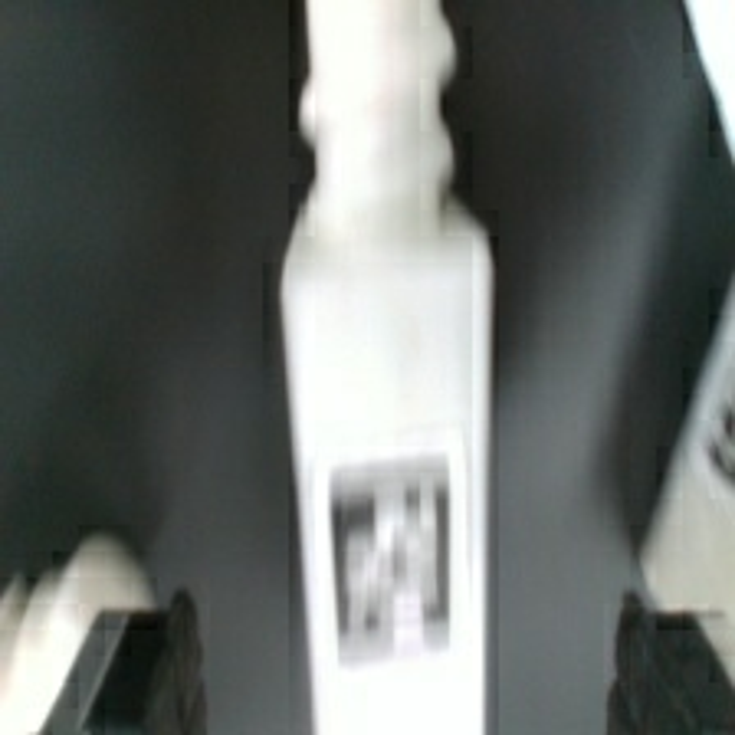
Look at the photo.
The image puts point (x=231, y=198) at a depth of 117 mm.
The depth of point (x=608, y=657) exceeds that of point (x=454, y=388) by 47 mm.
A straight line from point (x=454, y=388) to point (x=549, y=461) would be 48 mm long.
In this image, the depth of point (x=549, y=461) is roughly 134 mm.
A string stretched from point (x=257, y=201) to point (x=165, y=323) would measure 27 mm.
